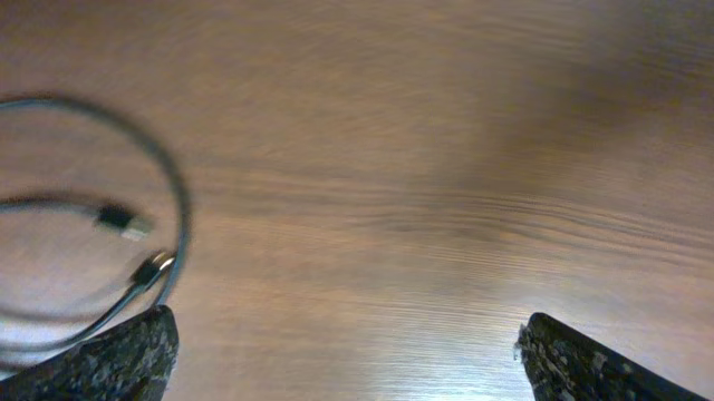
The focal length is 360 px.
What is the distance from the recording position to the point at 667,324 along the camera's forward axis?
0.340 metres

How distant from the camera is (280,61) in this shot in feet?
0.922

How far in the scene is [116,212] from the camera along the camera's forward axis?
26.3cm

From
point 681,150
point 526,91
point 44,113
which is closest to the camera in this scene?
point 44,113

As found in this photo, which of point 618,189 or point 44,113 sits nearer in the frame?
point 44,113

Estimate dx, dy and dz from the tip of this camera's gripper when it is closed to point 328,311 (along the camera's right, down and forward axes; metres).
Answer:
(-0.022, 0.054, 0.194)

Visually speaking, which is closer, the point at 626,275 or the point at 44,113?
the point at 44,113

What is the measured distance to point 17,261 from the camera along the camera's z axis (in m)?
0.254

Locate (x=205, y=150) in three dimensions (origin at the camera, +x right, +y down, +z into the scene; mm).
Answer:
(-115, -38, 273)

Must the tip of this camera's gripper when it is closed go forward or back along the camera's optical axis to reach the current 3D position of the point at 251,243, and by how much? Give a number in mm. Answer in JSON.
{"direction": "forward", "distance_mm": 184}

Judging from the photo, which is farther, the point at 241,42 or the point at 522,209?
the point at 522,209

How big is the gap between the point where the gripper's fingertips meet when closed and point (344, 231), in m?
0.196

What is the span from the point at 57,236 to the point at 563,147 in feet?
1.347

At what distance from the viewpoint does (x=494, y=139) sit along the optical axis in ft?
1.016

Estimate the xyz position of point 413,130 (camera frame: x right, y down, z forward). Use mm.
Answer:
(46, -58, 298)

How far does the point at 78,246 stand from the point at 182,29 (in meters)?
0.177

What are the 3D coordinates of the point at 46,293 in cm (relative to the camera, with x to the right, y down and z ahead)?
(-22.3, 6.6, 25.7)

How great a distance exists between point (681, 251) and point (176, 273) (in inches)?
17.66

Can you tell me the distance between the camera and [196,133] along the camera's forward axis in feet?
0.892

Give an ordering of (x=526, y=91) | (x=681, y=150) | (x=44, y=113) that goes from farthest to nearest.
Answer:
(x=681, y=150)
(x=526, y=91)
(x=44, y=113)

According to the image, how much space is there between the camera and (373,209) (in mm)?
294

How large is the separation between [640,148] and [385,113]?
0.244 meters

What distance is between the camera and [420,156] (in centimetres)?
29.9

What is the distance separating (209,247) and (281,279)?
0.196ft

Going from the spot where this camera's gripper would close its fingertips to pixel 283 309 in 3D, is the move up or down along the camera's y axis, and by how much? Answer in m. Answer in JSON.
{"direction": "down", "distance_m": 0.051}

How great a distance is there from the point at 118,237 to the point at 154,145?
73 millimetres

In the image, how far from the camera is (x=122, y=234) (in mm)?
264
